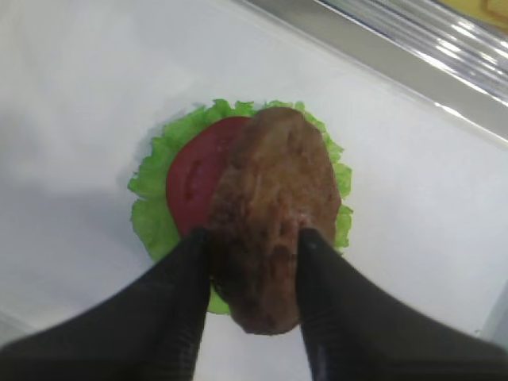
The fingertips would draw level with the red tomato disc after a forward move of 91 millimeters.
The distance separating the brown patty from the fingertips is 31 millimeters.
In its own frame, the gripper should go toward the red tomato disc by 31 millimeters left and 3 millimeters up.
